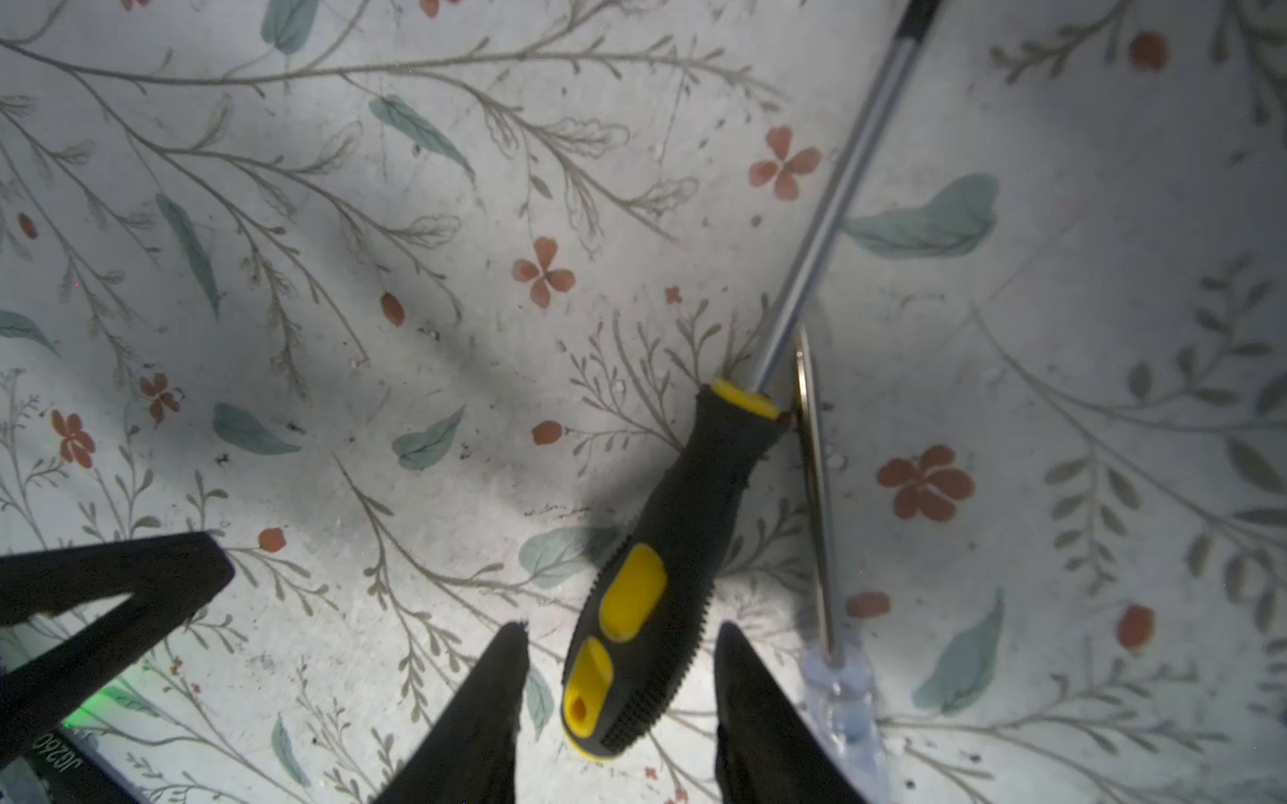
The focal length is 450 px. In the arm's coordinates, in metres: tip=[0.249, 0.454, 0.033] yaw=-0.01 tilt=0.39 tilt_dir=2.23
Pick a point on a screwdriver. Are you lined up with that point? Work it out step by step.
Screwdriver: at (637, 634)
Going straight down, the gripper lands at: (615, 649)
Gap right in the picture ≈ 0.005 m
Gap up in the picture ≈ 0.005 m
Picture right, in the arm's axes = (cos(yaw), sin(yaw)) = (cos(-0.01), sin(-0.01)) = (1.000, -0.010)
Picture up, in the arm's axes = (-sin(yaw), cos(yaw)) = (0.010, 1.000)
Move = gap right × picture right + gap up × picture up = 0.005 × (1.000, -0.010) + 0.005 × (0.010, 1.000) = (0.005, 0.005) m
New position = tip + move = (0.249, 0.454) + (0.005, 0.005) = (0.254, 0.459) m
Distance to move = √(0.005² + 0.005²) = 0.007 m
Lined up (within 0.02 m)? 0.007 < 0.02, so yes
